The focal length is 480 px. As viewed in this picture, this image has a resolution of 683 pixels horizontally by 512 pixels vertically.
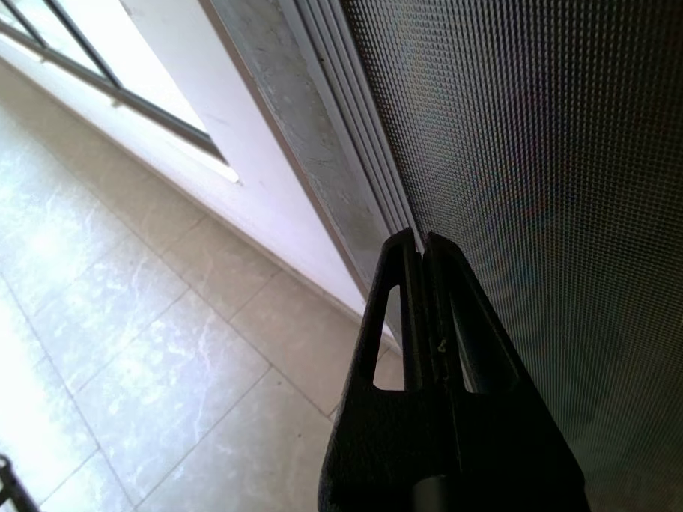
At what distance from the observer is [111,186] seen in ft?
8.627

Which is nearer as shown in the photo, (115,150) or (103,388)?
(103,388)

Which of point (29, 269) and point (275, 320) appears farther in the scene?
point (29, 269)

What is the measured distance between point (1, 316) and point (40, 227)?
1.767ft

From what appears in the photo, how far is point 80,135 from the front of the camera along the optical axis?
3.120m

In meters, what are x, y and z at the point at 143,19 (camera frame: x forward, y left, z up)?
(0.998, 0.393, 0.473)

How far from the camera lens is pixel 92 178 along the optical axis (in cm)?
275.3

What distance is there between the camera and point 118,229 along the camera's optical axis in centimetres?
239.1

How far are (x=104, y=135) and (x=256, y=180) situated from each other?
7.104ft

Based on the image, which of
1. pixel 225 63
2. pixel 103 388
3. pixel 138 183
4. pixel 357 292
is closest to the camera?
pixel 225 63

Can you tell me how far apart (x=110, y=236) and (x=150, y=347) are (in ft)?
2.507

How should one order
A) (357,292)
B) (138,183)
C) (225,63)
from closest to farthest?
(225,63) → (357,292) → (138,183)

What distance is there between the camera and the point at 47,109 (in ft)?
11.618

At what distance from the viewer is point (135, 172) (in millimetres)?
2630

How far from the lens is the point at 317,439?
56.21 inches

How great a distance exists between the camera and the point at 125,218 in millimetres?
2421

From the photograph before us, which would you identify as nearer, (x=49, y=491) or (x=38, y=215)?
(x=49, y=491)

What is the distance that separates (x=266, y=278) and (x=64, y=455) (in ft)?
3.006

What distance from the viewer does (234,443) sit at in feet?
4.990

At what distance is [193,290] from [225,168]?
67.2 centimetres

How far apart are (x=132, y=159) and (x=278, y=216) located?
5.525ft

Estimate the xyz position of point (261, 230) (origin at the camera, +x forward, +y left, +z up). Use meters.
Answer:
(1.698, 0.272, 0.090)

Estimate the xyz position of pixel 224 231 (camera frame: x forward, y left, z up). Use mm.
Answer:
(2122, 498, 105)
